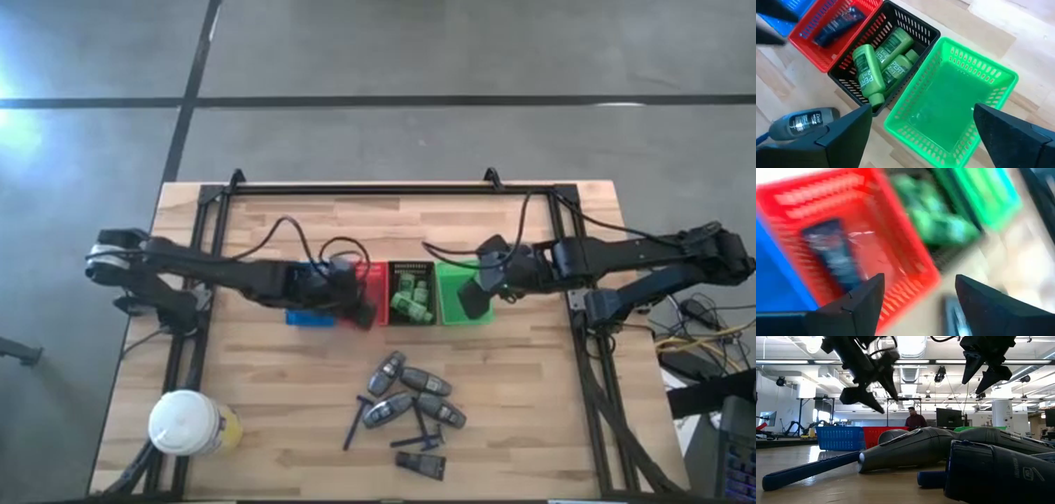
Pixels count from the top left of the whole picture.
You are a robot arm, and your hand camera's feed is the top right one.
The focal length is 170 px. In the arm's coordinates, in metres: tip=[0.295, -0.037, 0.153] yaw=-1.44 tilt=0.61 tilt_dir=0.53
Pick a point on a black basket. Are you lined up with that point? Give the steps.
Black basket: at (917, 24)
Spot straight below the gripper: (944, 117)
Error right in the image ≈ -0.033 m
Error up in the image ≈ 0.139 m
Image right, in the arm's axes = (cos(yaw), sin(yaw)) = (cos(-1.44), sin(-1.44)) = (0.130, -0.991)
Image up, in the arm's axes = (-sin(yaw), cos(yaw)) = (0.991, 0.130)
Move = error right × image right + error up × image up = -0.033 × (0.130, -0.991) + 0.139 × (0.991, 0.130) = (0.133, 0.051) m
Target = tip + move = (0.295, -0.037) + (0.133, 0.051) = (0.428, 0.014) m
Distance to move = √(0.133² + 0.051²) = 0.142 m
Lined up (within 0.02 m)? 0.142 ≥ 0.02, so no
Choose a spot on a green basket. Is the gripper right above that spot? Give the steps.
Green basket: at (988, 70)
Spot straight below the gripper: (944, 117)
Error right in the image ≈ 0.065 m
Error up in the image ≈ 0.062 m
Image right, in the arm's axes = (cos(yaw), sin(yaw)) = (cos(-1.44), sin(-1.44)) = (0.130, -0.991)
Image up, in the arm's axes = (-sin(yaw), cos(yaw)) = (0.991, 0.130)
Move = error right × image right + error up × image up = 0.065 × (0.130, -0.991) + 0.062 × (0.991, 0.130) = (0.070, -0.056) m
Target = tip + move = (0.295, -0.037) + (0.070, -0.056) = (0.365, -0.093) m
Distance to move = √(0.070² + (-0.056)²) = 0.090 m
Lined up (within 0.02 m)? 0.090 ≥ 0.02, so no
